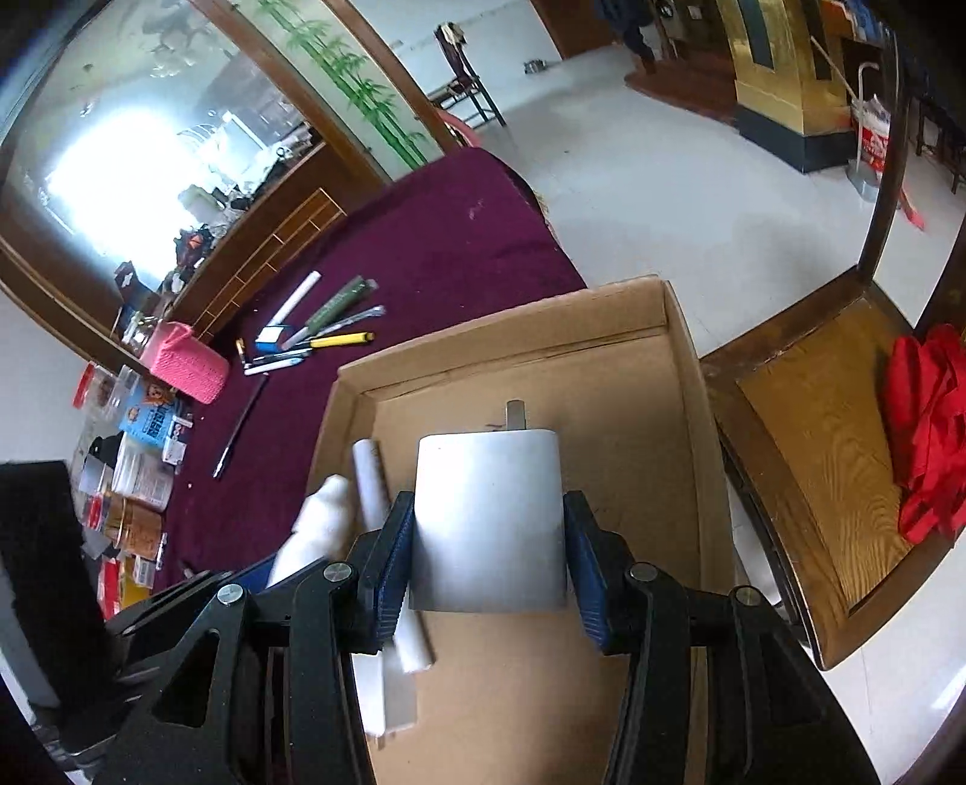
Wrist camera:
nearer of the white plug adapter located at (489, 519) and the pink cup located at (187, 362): The white plug adapter.
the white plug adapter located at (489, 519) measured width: 4 cm.
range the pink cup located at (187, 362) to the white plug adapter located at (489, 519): 51 cm.
